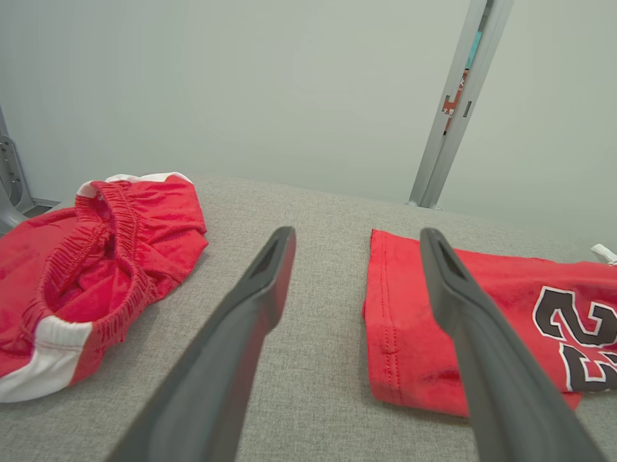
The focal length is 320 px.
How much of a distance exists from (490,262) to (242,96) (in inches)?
22.84

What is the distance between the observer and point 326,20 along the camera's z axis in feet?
1.896

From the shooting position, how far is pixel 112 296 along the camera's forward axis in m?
0.219

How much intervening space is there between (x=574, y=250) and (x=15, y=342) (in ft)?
1.855

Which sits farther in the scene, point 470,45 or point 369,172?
point 369,172

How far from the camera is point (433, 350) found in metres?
0.185

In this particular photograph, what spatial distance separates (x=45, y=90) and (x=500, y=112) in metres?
0.982

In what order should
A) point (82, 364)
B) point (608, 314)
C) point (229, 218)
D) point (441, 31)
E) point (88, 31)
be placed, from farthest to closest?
point (88, 31)
point (441, 31)
point (229, 218)
point (608, 314)
point (82, 364)

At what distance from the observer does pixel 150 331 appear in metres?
0.228

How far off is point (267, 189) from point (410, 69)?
16.25 inches

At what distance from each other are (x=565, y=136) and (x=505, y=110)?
0.164m

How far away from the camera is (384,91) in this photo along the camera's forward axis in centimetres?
63.2

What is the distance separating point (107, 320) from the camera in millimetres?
177

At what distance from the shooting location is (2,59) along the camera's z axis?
67.5 centimetres

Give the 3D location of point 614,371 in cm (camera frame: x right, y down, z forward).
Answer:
(21.9, 10.3, 19.7)

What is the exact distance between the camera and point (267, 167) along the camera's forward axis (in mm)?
746

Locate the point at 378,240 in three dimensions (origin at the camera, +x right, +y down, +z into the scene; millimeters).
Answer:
(74, 10, 326)

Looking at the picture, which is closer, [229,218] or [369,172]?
[229,218]

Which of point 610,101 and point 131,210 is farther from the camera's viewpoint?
point 610,101

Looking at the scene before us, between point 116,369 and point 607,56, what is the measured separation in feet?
3.006

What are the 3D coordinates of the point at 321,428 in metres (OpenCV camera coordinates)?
(0.007, 0.116, 0.185)

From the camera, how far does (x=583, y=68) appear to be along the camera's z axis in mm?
560

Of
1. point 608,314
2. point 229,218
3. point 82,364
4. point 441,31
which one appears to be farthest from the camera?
point 441,31
